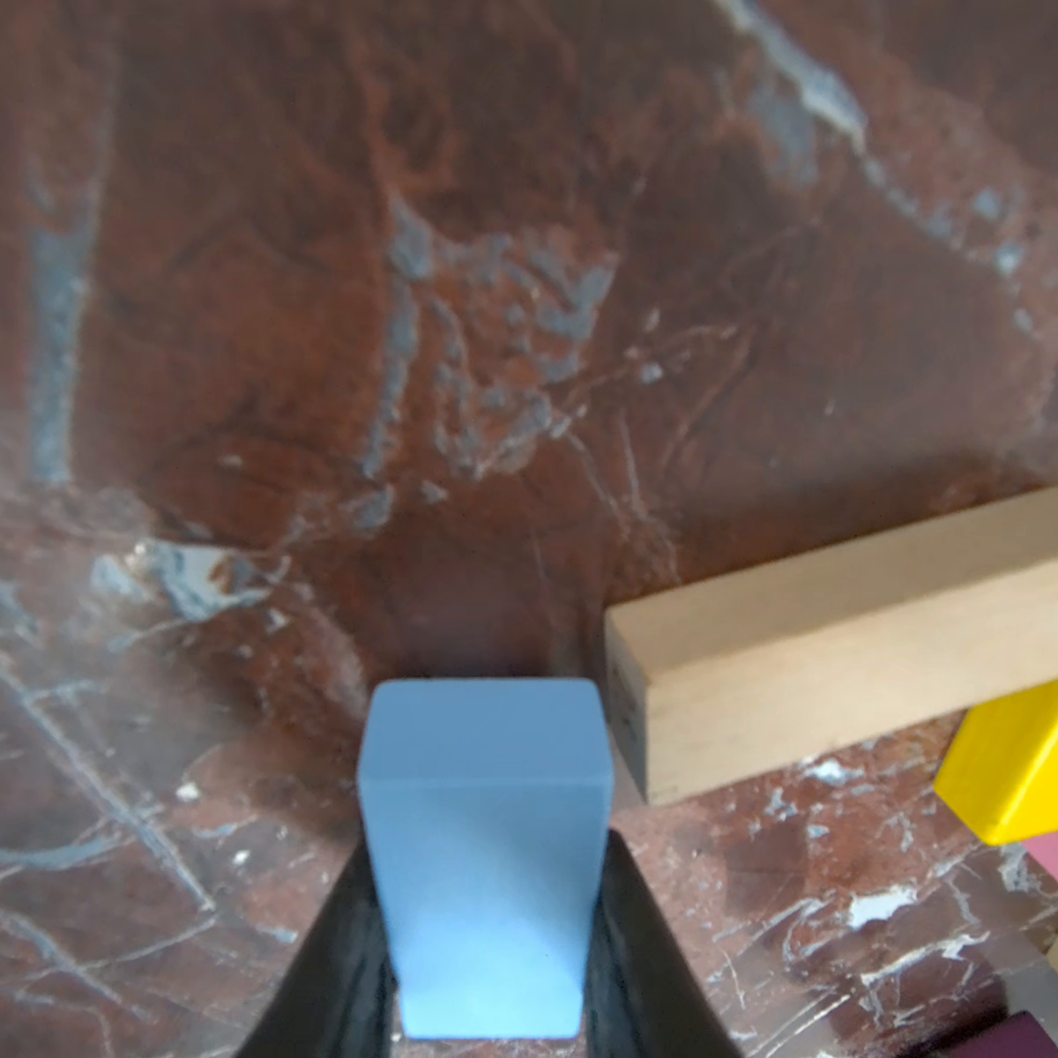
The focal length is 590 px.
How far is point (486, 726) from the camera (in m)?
0.072
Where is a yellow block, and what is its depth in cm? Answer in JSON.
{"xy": [1049, 755], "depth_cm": 10.3}
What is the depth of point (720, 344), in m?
0.070
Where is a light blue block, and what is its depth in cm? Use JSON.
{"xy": [485, 762], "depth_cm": 6.8}
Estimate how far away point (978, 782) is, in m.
0.115
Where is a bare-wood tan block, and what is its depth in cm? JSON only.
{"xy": [772, 663], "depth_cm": 7.5}
